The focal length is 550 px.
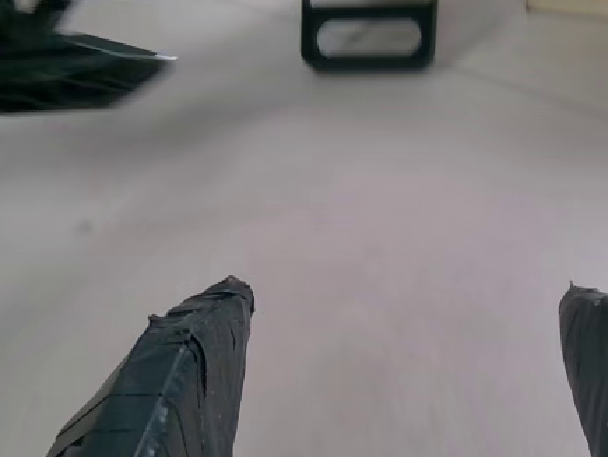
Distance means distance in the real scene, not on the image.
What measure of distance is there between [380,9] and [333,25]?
53 mm

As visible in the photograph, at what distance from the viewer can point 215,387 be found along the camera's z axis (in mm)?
79

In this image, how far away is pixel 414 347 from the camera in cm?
18.4

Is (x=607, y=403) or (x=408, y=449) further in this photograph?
(x=408, y=449)

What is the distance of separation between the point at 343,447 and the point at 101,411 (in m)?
0.113

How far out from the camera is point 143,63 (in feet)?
0.795

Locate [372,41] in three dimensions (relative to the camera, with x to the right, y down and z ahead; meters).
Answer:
(0.044, -0.118, 0.353)

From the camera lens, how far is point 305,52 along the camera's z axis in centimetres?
33.3

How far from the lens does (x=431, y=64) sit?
12.93 inches

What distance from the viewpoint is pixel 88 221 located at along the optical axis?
0.260 meters

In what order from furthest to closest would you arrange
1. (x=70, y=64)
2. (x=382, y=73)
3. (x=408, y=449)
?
(x=382, y=73) > (x=70, y=64) > (x=408, y=449)

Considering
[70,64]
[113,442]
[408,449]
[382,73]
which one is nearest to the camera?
[113,442]

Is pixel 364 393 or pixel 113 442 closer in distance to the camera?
pixel 113 442

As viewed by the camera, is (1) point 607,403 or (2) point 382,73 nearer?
(1) point 607,403

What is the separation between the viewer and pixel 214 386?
0.078 metres

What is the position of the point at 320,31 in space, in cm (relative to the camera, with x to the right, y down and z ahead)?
(1.2, -12.8, 36.9)

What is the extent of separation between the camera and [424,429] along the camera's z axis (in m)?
0.161

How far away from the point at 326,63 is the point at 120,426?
0.300 metres

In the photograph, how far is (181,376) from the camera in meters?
0.067

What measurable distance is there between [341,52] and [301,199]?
139 mm

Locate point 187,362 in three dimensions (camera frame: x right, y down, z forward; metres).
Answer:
(-0.014, 0.017, 0.070)

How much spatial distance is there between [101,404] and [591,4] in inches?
14.93

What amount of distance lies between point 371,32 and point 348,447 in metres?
0.278
